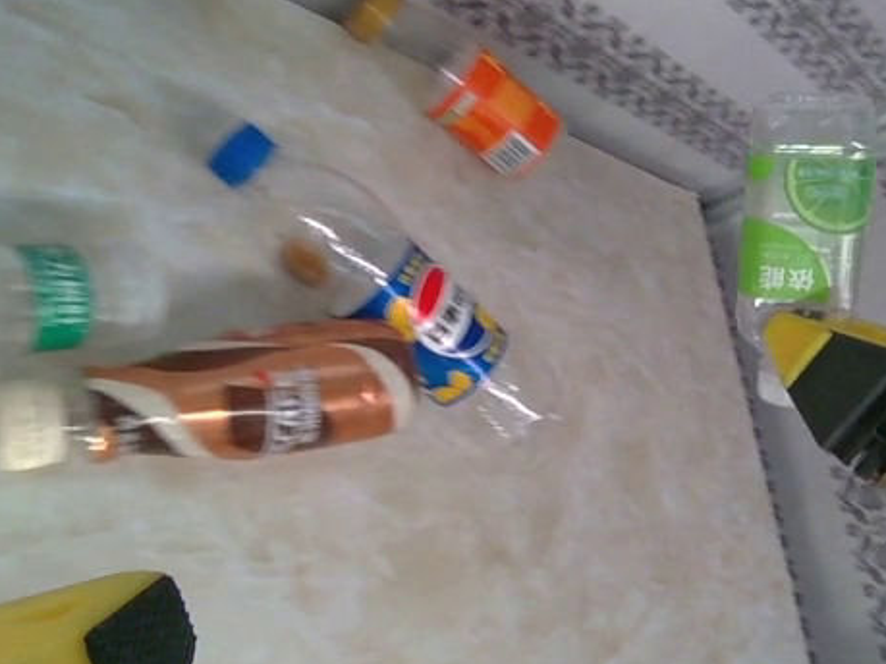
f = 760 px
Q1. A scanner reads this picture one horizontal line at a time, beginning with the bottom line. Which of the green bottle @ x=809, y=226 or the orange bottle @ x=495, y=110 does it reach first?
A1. The green bottle

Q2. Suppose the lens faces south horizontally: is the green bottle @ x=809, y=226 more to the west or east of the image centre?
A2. West

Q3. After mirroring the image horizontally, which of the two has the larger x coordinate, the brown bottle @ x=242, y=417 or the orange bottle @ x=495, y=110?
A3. The brown bottle

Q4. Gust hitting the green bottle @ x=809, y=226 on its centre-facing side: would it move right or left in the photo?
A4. Right

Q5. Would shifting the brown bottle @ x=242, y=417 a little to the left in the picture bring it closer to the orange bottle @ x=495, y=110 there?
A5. No

